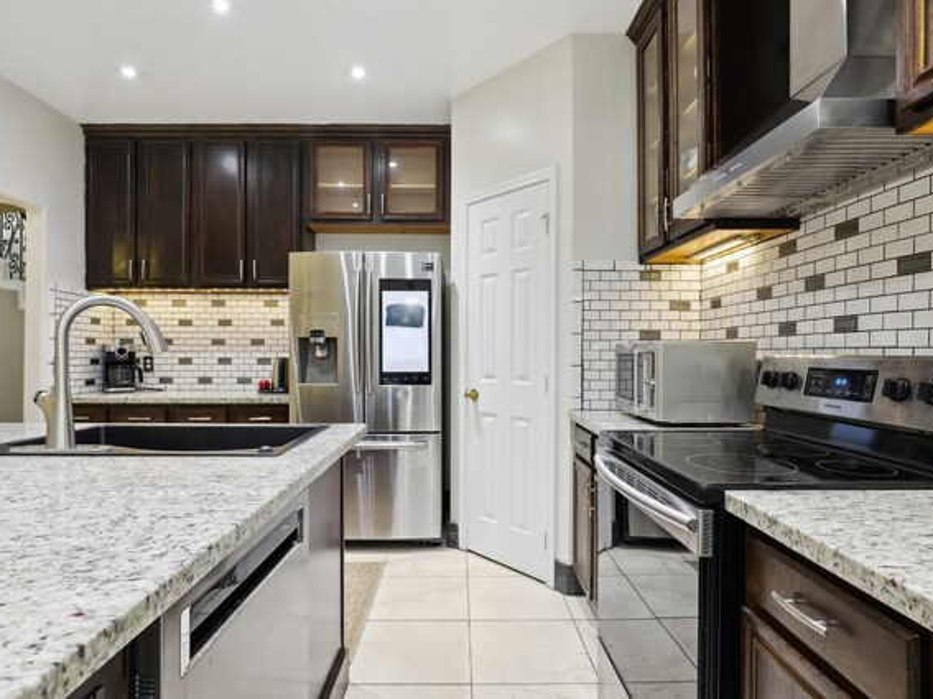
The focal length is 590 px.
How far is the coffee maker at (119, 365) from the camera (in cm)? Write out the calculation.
Opposite edges: (122, 345), (122, 391)
Physical size ≈ 32.3 cm
Size in pixels = 391 - 345 = 46 px
Depth = focal length * physical size / size in pixels = 590 * 32.3 / 46 = 414.3 cm
